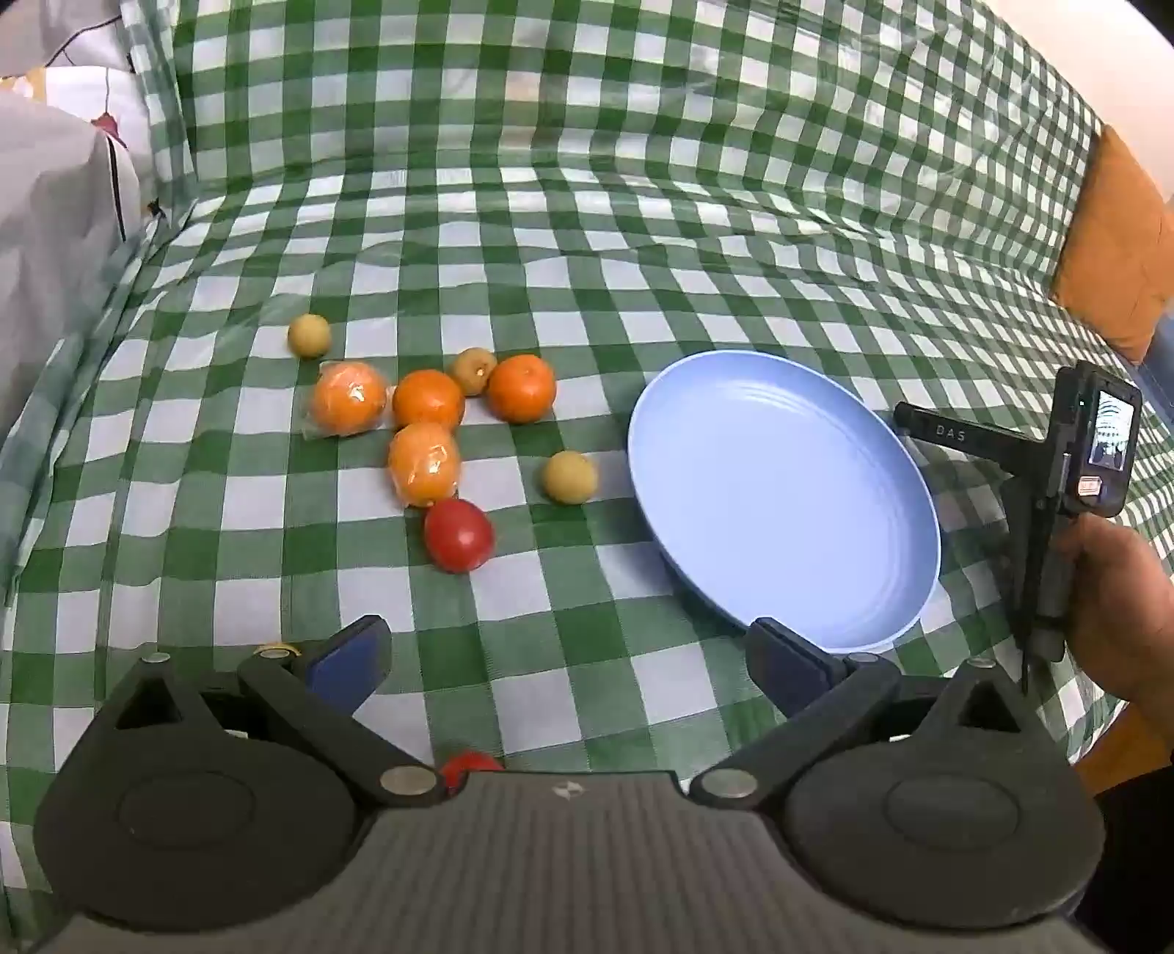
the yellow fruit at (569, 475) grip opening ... 0.03 m.
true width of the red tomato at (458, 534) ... 0.03 m.
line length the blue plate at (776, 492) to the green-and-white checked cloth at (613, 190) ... 0.33 m.
